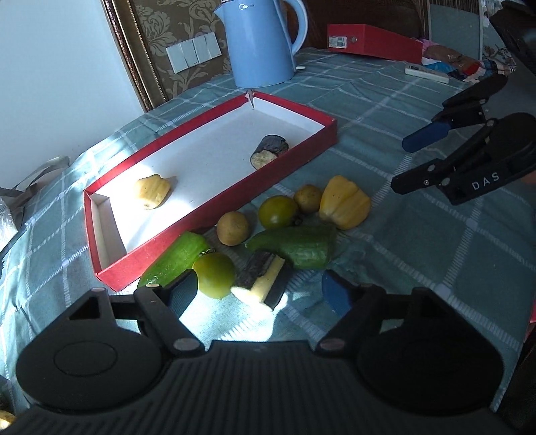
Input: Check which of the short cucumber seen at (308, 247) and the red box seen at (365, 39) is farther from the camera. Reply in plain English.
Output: Between the short cucumber seen at (308, 247) and the red box seen at (365, 39), the more distant from the lens is the red box.
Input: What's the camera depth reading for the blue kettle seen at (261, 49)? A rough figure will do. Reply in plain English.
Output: The blue kettle seen at (261, 49) is at a depth of 18in.
